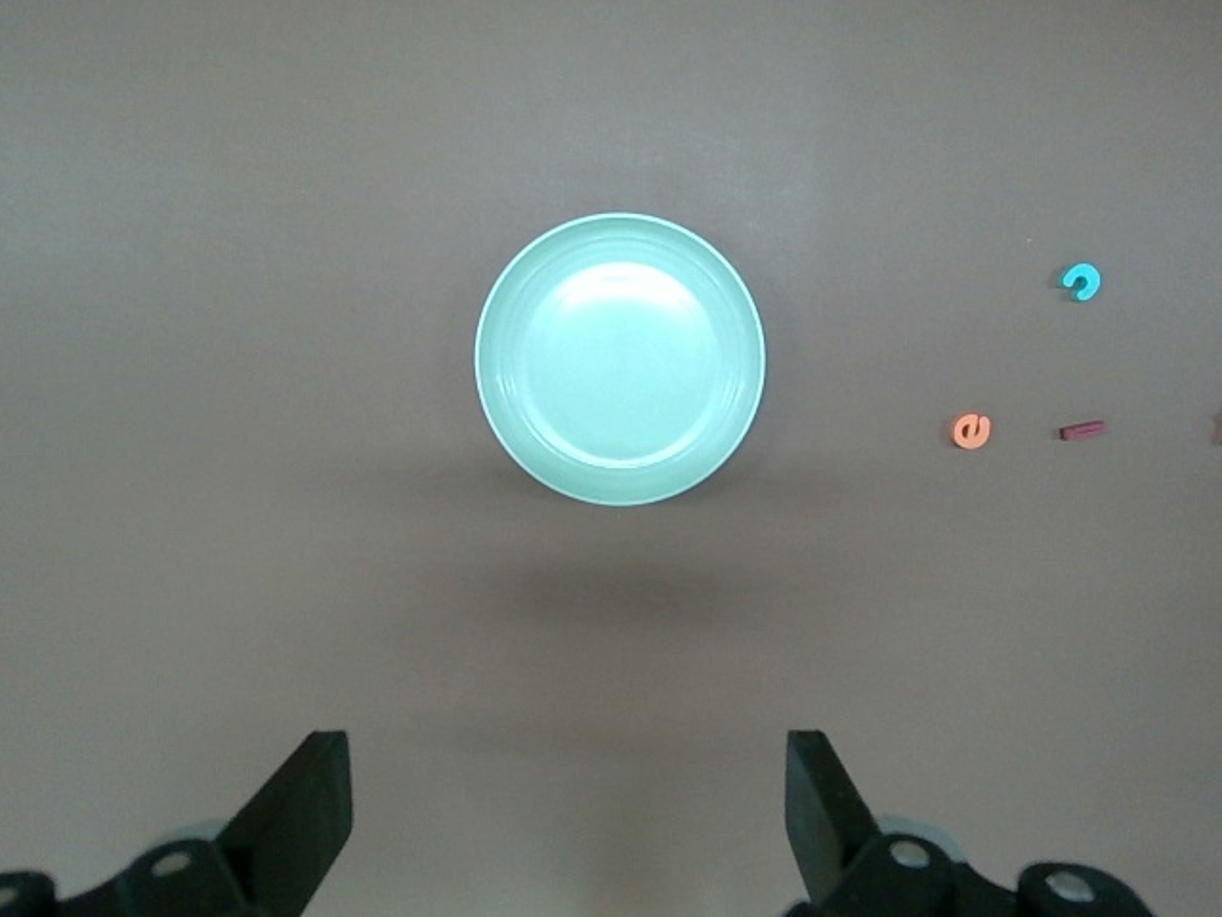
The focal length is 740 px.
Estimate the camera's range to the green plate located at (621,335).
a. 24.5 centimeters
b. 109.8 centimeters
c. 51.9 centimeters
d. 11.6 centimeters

c

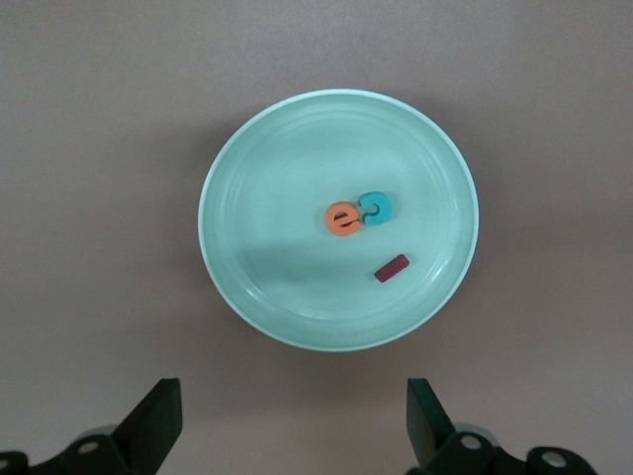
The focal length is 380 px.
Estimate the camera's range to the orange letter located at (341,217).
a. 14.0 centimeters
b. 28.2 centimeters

b

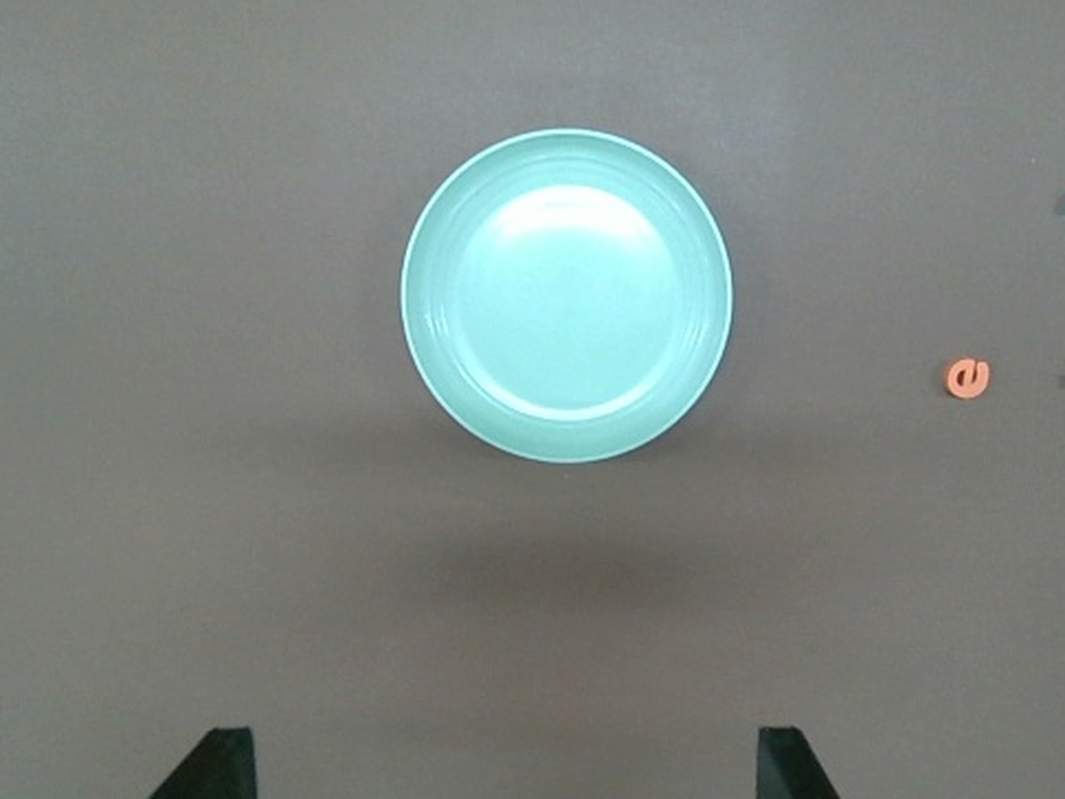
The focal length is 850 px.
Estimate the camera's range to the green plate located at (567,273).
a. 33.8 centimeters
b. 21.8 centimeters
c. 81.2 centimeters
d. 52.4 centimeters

d

